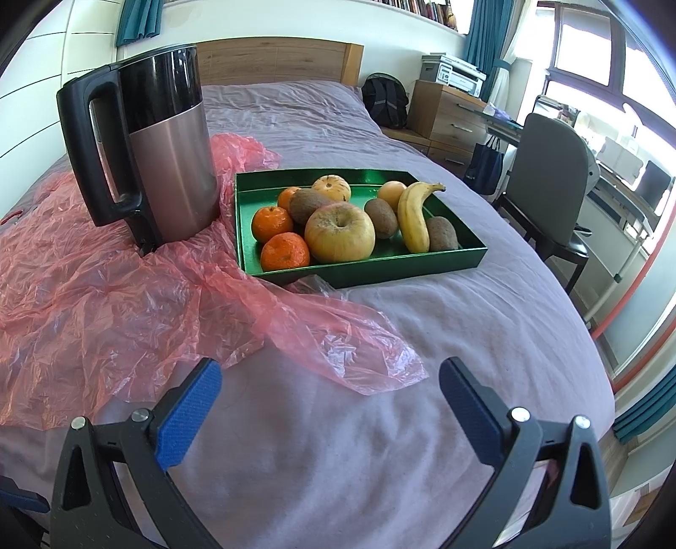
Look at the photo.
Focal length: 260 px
Going straight from the big yellowish apple at <340, 231> to the banana at <412, 216> covers 120 millimeters.
Straight-line distance, the shallow green tray at <448, 260> to the spot at pixel <321, 370>: 201 millimeters.
The banana at <412, 216> lies at roughly 296 millimeters from the camera.
Out of the big yellowish apple at <340, 231> and the shallow green tray at <448, 260>, closest to the camera is the big yellowish apple.
Relative to the camera, the spot at pixel <321, 370> sits at a depth of 153 millimeters.
